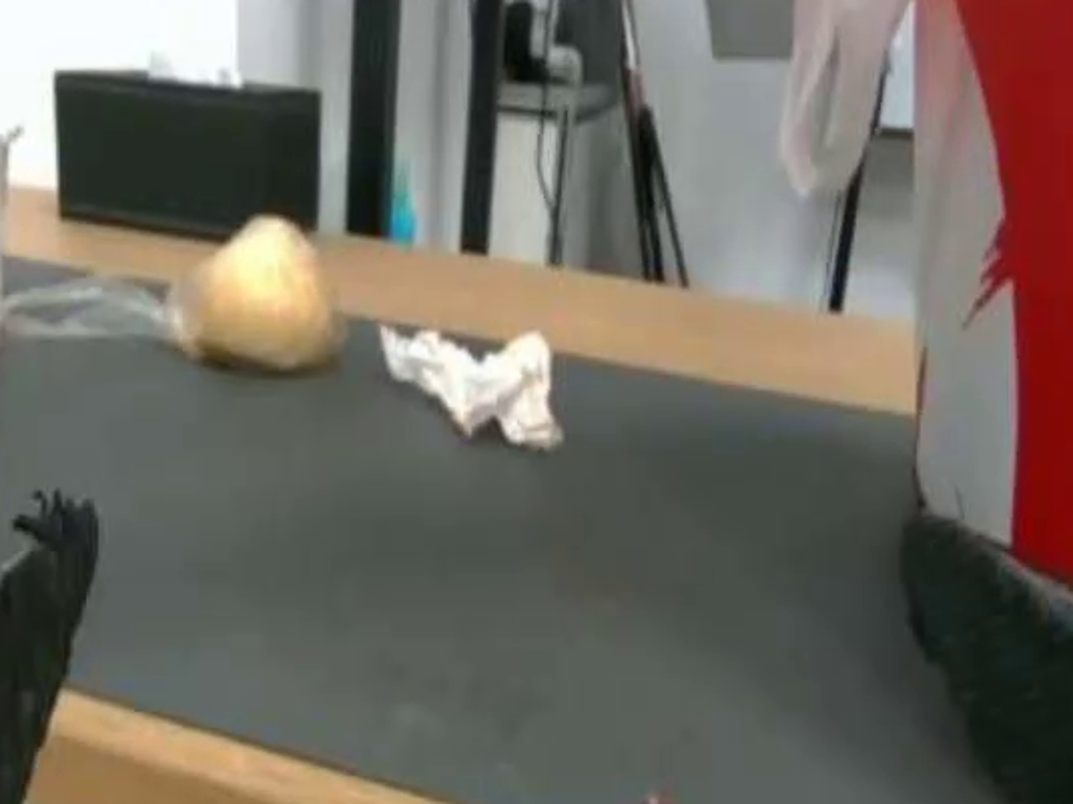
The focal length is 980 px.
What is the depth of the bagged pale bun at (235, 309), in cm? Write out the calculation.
Physical size ≈ 8.5 cm
Edge pixels: (176, 331), (323, 278)
Size in the image = √((323 − 176)² + (331 − 278)²) = 156 px
Distance = focal length × physical size ÷ size in the image = 980 × 8.5 ÷ 156 = 53.4 cm
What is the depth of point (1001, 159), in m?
0.256
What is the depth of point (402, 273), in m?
0.780
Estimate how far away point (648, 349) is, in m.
0.655
